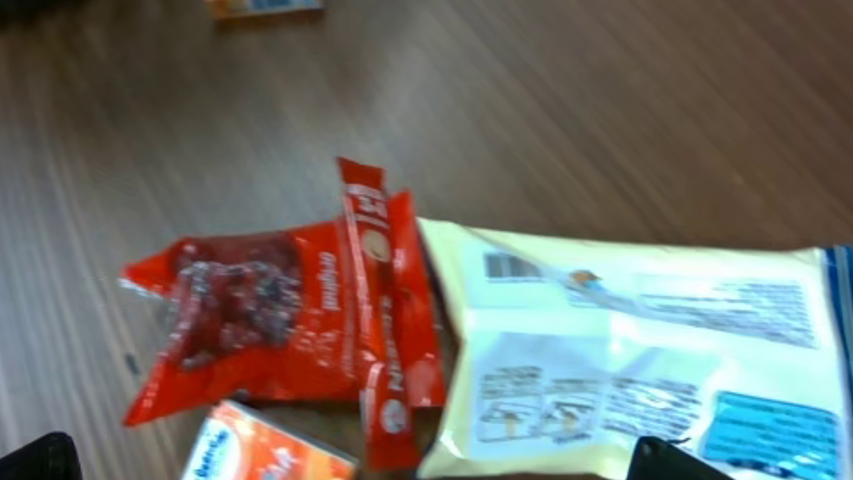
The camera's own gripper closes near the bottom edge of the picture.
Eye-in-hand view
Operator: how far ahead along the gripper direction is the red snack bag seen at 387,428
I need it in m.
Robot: 0.13 m.
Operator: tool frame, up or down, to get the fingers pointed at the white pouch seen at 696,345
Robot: Down.
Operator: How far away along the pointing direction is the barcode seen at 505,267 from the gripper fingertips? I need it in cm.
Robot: 17 cm.
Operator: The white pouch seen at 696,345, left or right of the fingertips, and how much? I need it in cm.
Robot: 16 cm right.
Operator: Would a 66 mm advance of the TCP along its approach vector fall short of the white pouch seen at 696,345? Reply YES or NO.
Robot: YES.
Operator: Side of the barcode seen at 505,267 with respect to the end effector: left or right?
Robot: Right.
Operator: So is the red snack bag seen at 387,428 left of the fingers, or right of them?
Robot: Right.
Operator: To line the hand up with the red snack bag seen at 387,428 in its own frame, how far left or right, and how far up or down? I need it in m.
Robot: 0.01 m right; 0.11 m down.
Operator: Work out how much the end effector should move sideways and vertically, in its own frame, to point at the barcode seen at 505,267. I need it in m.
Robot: 0.07 m right; 0.05 m down.
